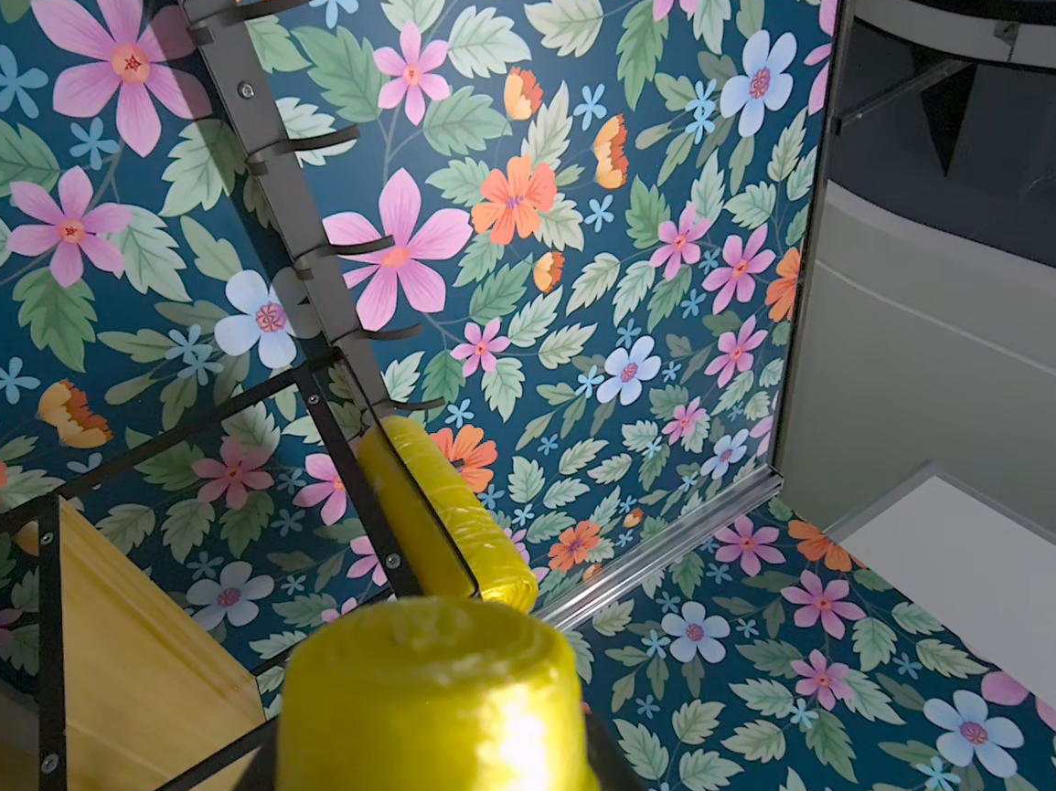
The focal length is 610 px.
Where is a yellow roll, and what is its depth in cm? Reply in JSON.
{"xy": [436, 789], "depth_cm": 6.6}
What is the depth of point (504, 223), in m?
0.550
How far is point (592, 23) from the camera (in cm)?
48.3
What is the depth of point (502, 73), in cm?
47.6
